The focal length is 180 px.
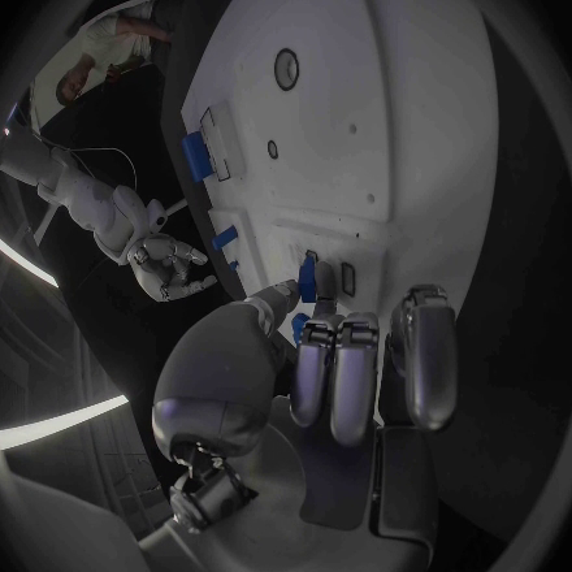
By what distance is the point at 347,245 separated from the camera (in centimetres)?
11.6

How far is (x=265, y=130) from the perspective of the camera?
0.12 metres

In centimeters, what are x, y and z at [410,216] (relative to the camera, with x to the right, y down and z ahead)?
(6.7, -3.1, 8.0)

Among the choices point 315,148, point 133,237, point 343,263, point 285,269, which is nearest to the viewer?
point 315,148

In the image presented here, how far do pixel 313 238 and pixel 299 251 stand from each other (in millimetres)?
26

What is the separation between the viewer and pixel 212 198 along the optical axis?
306mm

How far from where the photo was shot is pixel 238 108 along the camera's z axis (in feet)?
0.45

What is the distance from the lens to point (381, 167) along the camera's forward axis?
7.4 centimetres

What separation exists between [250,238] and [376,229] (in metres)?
0.18

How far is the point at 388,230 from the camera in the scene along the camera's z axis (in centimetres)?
9.5

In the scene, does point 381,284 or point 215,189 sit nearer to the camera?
point 381,284

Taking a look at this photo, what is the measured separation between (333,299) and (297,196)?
7.1 centimetres

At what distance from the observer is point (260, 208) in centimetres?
19.8

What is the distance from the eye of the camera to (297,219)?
15.8 centimetres

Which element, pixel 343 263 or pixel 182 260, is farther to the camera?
pixel 182 260

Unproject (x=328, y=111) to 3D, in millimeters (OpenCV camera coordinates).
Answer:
(23, -77, 78)

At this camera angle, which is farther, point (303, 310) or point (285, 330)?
point (285, 330)

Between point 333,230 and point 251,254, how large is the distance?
14.8cm

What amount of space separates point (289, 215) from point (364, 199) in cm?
8.5

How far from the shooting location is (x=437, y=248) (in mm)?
74

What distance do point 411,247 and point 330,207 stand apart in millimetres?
55

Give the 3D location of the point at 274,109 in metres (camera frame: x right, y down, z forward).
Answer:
(-0.007, -0.100, 0.103)

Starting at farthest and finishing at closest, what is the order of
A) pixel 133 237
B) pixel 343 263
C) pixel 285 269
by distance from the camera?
pixel 133 237
pixel 285 269
pixel 343 263
